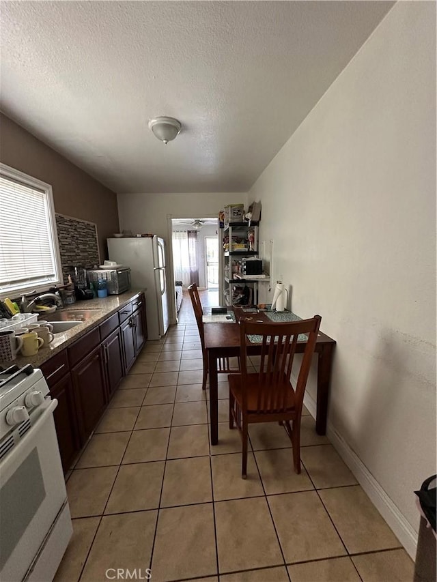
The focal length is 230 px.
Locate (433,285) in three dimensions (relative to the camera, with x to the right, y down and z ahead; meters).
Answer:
(0.84, -0.02, 0.91)

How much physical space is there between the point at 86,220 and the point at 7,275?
4.71ft

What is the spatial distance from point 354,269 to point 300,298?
2.64 feet

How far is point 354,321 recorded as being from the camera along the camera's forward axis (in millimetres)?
1403

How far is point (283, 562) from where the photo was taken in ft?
3.43

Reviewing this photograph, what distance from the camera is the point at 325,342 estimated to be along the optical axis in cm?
160

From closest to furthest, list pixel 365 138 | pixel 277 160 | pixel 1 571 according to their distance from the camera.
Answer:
pixel 1 571
pixel 365 138
pixel 277 160

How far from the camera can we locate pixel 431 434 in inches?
37.2

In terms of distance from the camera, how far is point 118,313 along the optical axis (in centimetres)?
238

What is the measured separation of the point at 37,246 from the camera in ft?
7.06

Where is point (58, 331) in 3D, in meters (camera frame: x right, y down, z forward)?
(-1.26, 0.32, 1.84)

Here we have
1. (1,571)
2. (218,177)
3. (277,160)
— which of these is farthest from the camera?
(218,177)

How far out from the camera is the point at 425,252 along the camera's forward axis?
3.07 ft

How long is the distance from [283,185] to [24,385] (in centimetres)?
257

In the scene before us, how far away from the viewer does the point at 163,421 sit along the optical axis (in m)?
1.95

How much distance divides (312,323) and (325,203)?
3.12 feet

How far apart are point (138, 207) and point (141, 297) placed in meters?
1.83

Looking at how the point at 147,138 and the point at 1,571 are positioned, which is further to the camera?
the point at 147,138

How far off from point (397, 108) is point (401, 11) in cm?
38

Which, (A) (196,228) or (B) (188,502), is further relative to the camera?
(A) (196,228)

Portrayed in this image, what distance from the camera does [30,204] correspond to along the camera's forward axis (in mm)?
2064

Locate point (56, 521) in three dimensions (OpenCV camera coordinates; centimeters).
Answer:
(-69, 98, 99)

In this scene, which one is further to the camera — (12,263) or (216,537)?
(12,263)
